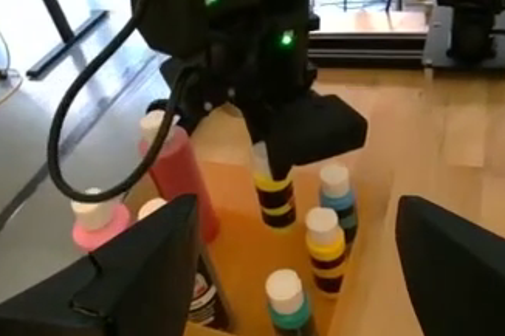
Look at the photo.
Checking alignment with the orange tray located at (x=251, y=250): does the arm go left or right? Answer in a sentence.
Horizontally, the orange tray located at (x=251, y=250) is offset from the gripper to the left.
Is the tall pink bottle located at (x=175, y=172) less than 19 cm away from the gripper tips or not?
No
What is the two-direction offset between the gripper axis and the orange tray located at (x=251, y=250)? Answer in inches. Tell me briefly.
It's 0.4 in left and 9.8 in down.
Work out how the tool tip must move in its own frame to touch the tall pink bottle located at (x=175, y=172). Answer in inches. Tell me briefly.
Shift 3.3 in left, 5.9 in down and 13.7 in forward.
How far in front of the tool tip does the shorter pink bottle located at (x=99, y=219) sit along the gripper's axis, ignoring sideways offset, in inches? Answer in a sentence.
The forward distance from the fingertips along the tool axis to the shorter pink bottle located at (x=99, y=219) is 10.1 in.
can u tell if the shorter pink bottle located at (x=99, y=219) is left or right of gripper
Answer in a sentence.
Compared with the jaws, the shorter pink bottle located at (x=99, y=219) is off to the left.
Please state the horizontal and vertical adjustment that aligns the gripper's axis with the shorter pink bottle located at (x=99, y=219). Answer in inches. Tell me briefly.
Move the gripper 5.2 in left and 5.9 in down.
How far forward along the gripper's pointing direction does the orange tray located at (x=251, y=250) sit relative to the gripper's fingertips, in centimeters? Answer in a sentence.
Moving straight along its axis, the tool tip reaches the level of the orange tray located at (x=251, y=250) after 36.4 cm.
